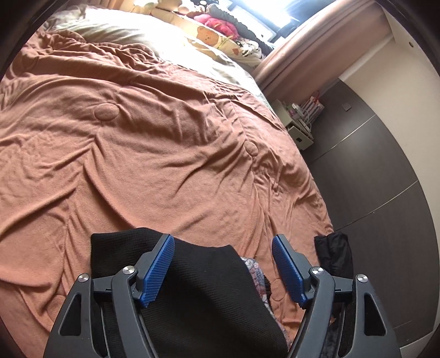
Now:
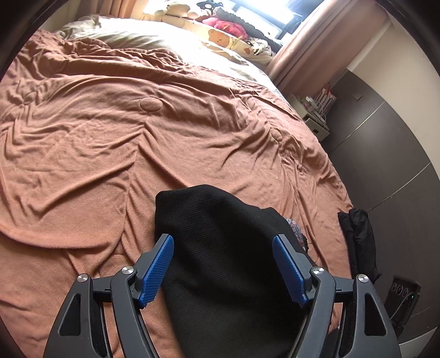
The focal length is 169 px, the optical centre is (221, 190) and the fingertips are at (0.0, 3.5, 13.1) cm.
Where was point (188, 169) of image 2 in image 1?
[135, 197]
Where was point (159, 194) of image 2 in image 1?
[94, 236]
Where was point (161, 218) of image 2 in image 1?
[94, 264]
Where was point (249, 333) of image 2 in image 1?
out of view
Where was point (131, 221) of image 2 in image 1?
[69, 261]
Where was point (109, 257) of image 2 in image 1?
[53, 297]
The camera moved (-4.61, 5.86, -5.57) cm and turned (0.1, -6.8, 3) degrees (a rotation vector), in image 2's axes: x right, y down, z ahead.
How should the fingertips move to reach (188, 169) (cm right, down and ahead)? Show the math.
Match in image 1: (135, 197)
Lens distortion: small
With the camera's turn undone = (135, 197) rotated by (-0.1, 6.8, -3) degrees = (159, 201)
Disparity in y = 201 - 169 = 32 px
Pixels from centre = 201 - 190 = 11 px
Depth = (focal length * move down - pixels from centre * move ahead) / disparity = (169 * 5.86 - 11 * (-5.57)) / 32 = (990.34 - (-61.27)) / 32 = 1051.61 / 32 = 32.9 cm
Right of the camera = (x - centre x) * depth / focal length = (188 - 221) * 32.9 / 169 = -6.4 cm
Down from the camera = (y - centre y) * depth / focal length = (169 - 190) * 32.9 / 169 = -4.1 cm
From the fingertips = (right, down, depth) - fingertips = (-6.4, -4.1, 32.9) - (0.0, 3.5, 13.1) = (-6.4, -7.6, 19.8) cm
Is that point where the fingertips would close? no
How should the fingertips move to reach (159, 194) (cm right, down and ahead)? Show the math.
Match in image 1: (94, 236)
Lens distortion: too large to triangulate
Depth by eye ≈ 23.4 cm
Right of the camera ≈ -8.9 cm
Down from the camera ≈ 0.5 cm
From the fingertips = (right, down, depth) - fingertips = (-8.9, 0.5, 23.4) - (0.0, 3.5, 13.1) = (-8.9, -3.0, 10.3) cm
Is that point where the fingertips would close? no
